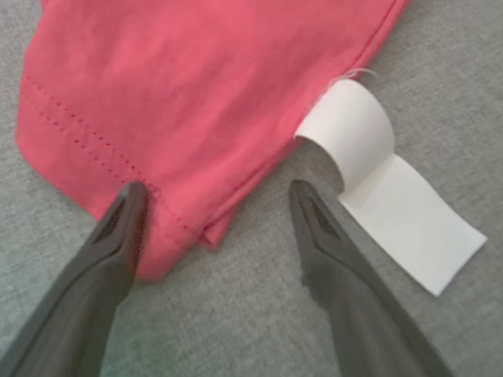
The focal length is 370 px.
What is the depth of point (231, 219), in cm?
9.9
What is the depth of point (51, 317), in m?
0.065
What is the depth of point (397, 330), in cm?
6.3
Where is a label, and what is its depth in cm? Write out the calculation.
Pixel: (388, 191)
Endpoints: (319, 101), (456, 274)
Size in the image = sqrt((456 - 319)**2 + (274 - 101)**2) = 221 px
Physical size ~ 5.8 cm
Depth = focal length * physical size / size in the image = 370 * 5.8 / 221 = 9.7 cm
